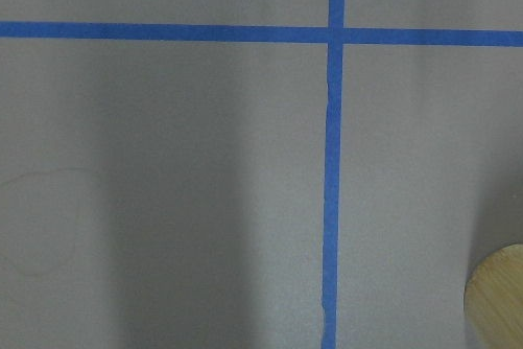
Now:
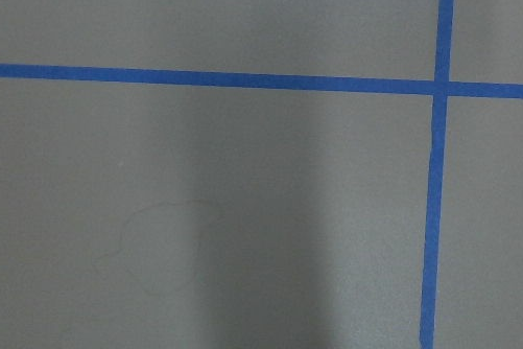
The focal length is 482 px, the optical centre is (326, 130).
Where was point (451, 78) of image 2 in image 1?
[346, 25]
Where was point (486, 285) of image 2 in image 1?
[390, 244]
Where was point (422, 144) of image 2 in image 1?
[317, 97]
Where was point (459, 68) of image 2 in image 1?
[354, 13]
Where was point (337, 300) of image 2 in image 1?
[233, 268]
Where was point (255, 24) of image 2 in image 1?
out of view
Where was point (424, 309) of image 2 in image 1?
[326, 273]
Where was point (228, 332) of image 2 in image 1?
[115, 310]
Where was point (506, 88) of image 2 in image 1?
[405, 34]
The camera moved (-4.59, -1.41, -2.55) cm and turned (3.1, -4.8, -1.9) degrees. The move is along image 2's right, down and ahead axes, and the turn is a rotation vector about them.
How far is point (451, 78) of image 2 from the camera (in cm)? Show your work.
In image 1: (346, 25)
Lens distortion: small
Without the rotation = (346, 25) rotated by (-3.1, 4.8, 1.9) degrees = (389, 53)
Shift in x = 389 − 451 = -62 px
Pixels from centre = 389 − 326 = 63 px
Depth = (focal length × move right − pixels from centre × move ahead) / shift = (482 × (-4.59) − 63 × (-2.55)) / (-62) = (-2212.38 − (-160.65)) / (-62) = -2051.73 / (-62) = 33.1 cm
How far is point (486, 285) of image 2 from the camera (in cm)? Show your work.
In image 1: (390, 244)
Lens distortion: small
Without the rotation = (390, 244) rotated by (-3.1, 4.8, 1.9) degrees = (429, 277)
Shift in x = 429 − 486 = -57 px
Pixels from centre = 429 − 326 = 103 px
Depth = (focal length × move right − pixels from centre × move ahead) / shift = (482 × (-4.59) − 103 × (-2.55)) / (-57) = (-2212.38 − (-262.65)) / (-57) = -1949.73 / (-57) = 34.2 cm
